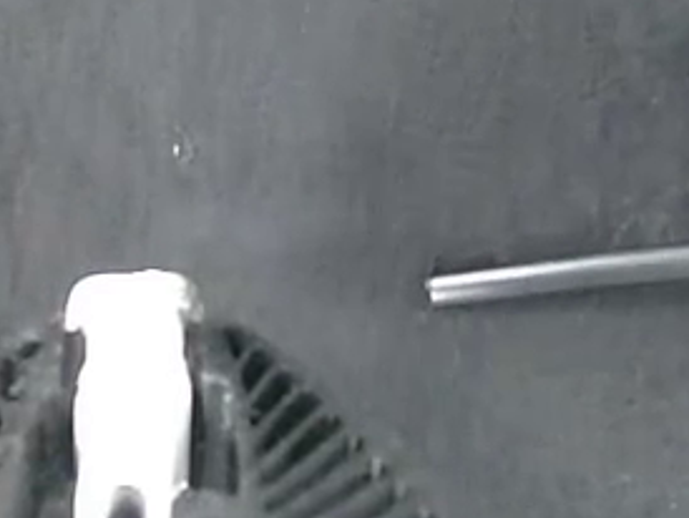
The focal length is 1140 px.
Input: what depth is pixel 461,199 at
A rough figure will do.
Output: About 17 cm.
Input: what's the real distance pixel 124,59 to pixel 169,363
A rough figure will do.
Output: About 6 cm.
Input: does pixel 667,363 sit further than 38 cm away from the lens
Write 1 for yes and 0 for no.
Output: 0
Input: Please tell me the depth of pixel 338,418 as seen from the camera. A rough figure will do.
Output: About 11 cm.
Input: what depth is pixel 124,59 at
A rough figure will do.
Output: About 17 cm.
